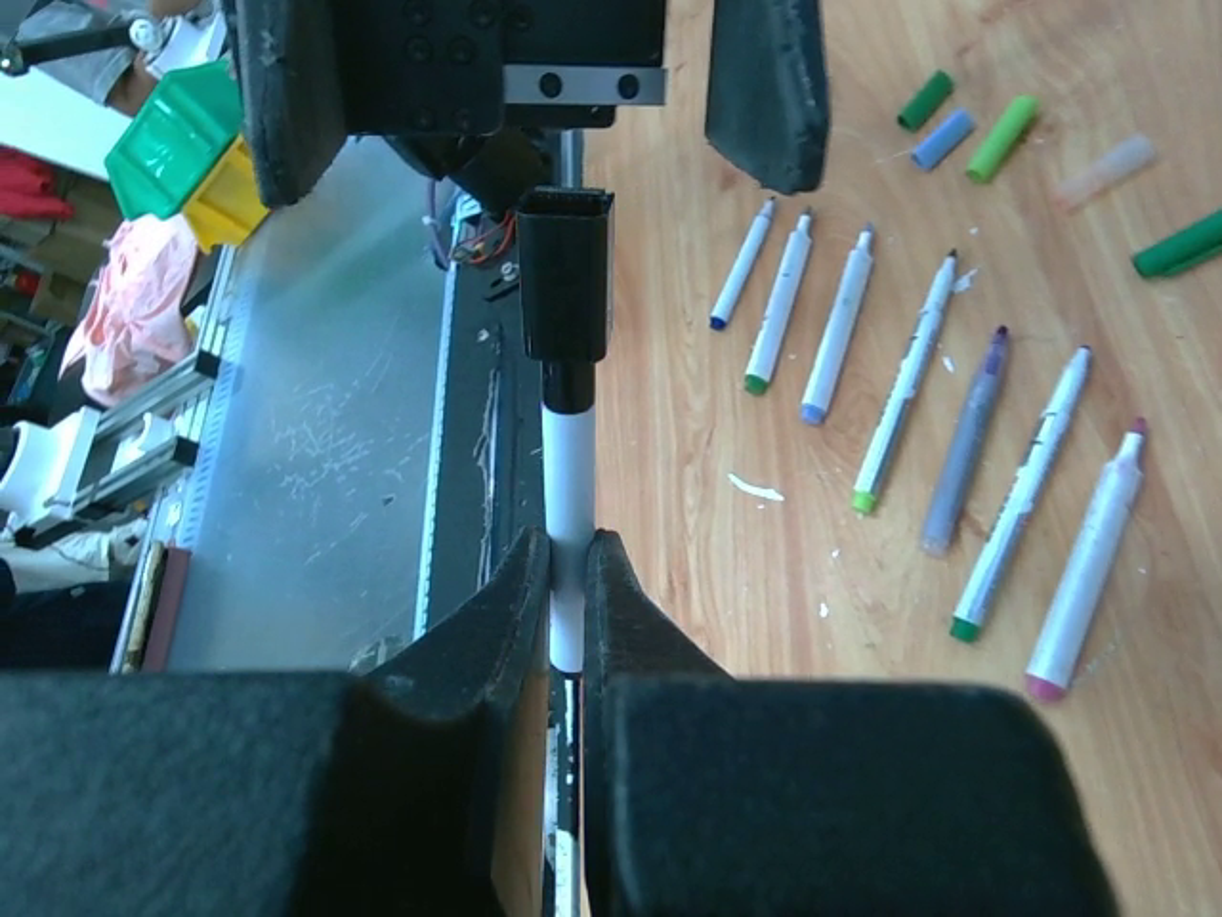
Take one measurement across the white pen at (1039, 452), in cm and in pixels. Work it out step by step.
Real size ≈ 12.9 cm
Endpoints: (959, 639), (1085, 348)
Size in the image = √((1085 − 959)² + (639 − 348)²) = 317 px
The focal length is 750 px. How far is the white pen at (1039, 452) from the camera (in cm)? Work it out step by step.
Distance = focal length × real size / size in the image = 750 × 12.9 / 317 = 30.5 cm
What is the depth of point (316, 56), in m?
0.129
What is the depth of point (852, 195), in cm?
40.3
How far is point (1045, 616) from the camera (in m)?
0.280
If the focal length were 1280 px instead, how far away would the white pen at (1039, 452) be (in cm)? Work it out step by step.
Distance = focal length × real size / size in the image = 1280 × 12.9 / 317 = 52.1 cm
